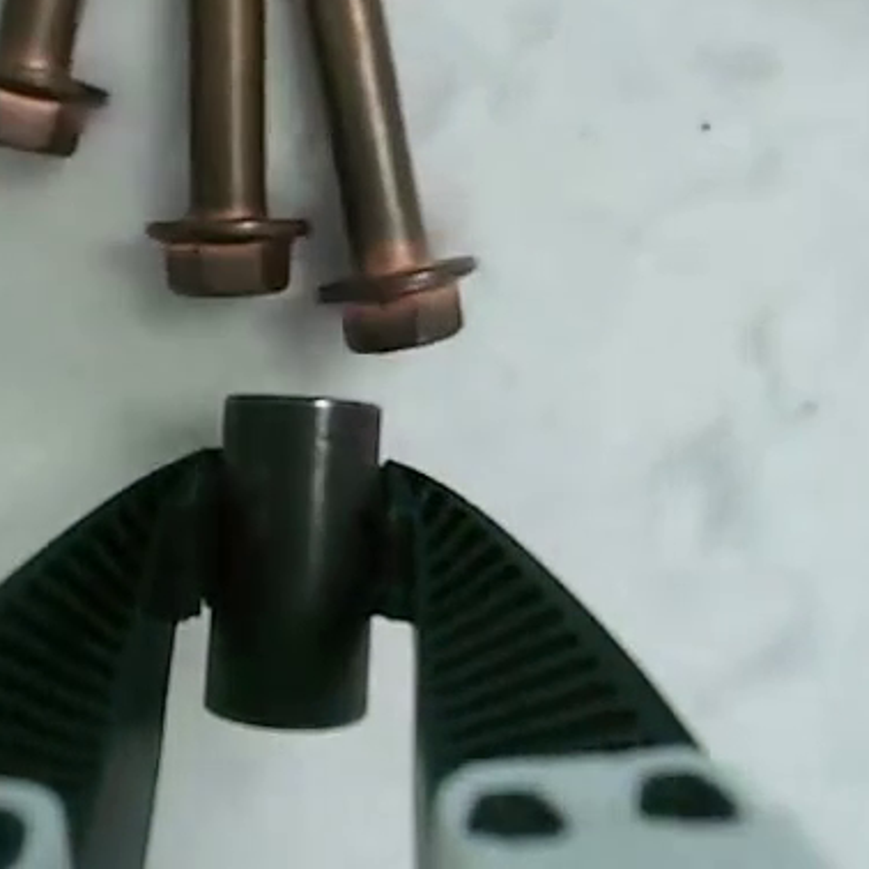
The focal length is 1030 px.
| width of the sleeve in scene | 1.8 cm |
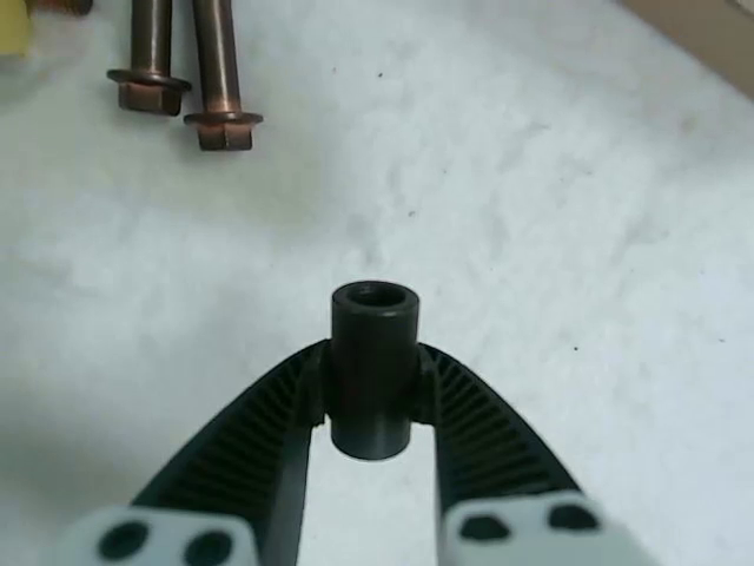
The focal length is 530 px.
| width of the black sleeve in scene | 2.0 cm |
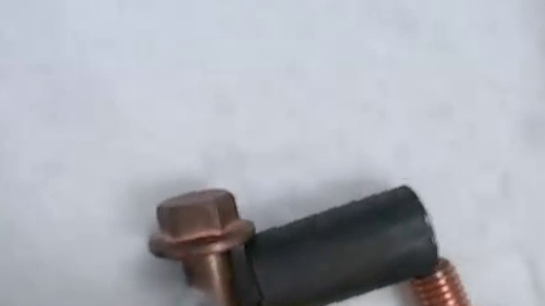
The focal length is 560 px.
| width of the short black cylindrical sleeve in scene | 1.8 cm |
